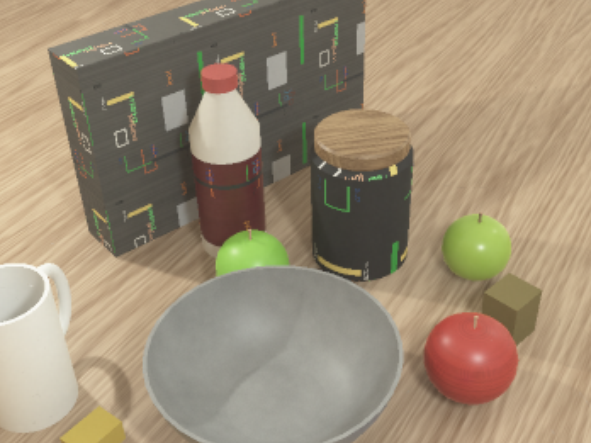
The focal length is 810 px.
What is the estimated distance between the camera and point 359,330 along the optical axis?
627mm

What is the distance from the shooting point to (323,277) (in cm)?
64.2

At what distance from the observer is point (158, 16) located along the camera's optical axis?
0.725 meters

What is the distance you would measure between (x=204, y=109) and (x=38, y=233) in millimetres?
237

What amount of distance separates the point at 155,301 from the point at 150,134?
148 mm

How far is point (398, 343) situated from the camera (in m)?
0.577

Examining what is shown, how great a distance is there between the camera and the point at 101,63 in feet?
2.151

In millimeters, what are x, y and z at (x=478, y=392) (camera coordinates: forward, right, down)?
(575, 129, 122)

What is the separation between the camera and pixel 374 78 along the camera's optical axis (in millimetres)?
1039

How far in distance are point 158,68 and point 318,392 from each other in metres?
0.304

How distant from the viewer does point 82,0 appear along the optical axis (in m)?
1.289

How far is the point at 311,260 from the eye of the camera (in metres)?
0.749

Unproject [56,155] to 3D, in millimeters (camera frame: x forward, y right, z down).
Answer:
(912, -270, -75)

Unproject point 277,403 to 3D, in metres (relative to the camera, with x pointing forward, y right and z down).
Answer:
(0.609, -0.013, 0.136)

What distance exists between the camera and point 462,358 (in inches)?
22.50
